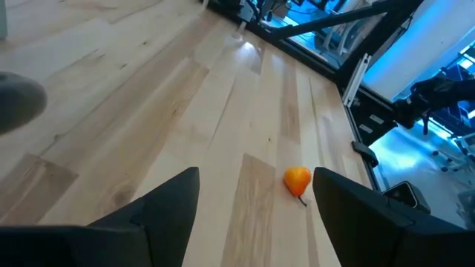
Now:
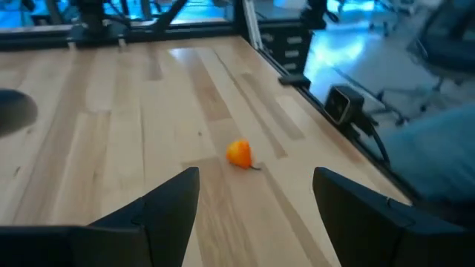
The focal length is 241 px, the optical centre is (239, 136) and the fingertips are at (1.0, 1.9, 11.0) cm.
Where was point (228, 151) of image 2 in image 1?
[288, 171]
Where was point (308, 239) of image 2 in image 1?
out of view
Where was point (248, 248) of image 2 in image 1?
[266, 259]
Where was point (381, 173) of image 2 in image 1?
out of view
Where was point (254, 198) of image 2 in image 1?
[289, 225]
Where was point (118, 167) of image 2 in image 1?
[195, 117]
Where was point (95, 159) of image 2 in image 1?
[181, 99]
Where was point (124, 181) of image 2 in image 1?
[194, 133]
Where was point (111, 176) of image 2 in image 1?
[186, 122]
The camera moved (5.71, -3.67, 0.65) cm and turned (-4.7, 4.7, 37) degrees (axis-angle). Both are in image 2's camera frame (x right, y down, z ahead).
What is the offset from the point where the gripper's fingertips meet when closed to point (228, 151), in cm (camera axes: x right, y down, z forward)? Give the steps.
Same point in image 1: (288, 171)
Lens distortion: small
With the camera's turn undone = (288, 171) rotated by (4.7, -4.7, -37) degrees = (274, 122)
Parallax in x = 274 - 228 = 46 px
Pixels from centre = 274 - 239 = 35 px
Depth = (focal length * move right - pixels from centre * move ahead) / parallax = (241 * 5.71 - 35 * 0.65) / 46 = (1376.11 - 22.75) / 46 = 1353.36 / 46 = 29.4 cm
Right of the camera = (x - centre x) * depth / focal length = (228 - 239) * 29.4 / 241 = -1.3 cm
Down from the camera = (y - centre y) * depth / focal length = (151 - 136) * 29.4 / 241 = 1.8 cm
From the fingertips = (right, down, depth) - fingertips = (-1.3, 1.8, 29.4) - (1.0, 1.9, 11.0) = (-2.3, -0.1, 18.4) cm
Would closing now pinch that exact spot? no
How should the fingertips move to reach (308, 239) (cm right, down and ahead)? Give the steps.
Same point in image 1: out of view, so can't triangulate
Estimated depth: about 22.5 cm
Right of the camera: about 6.5 cm
Down from the camera: about 9.8 cm
From the fingertips = (right, down, depth) - fingertips = (6.5, 9.8, 22.5) - (1.0, 1.9, 11.0) = (5.5, 7.9, 11.5) cm
Would closing now pinch that exact spot? no
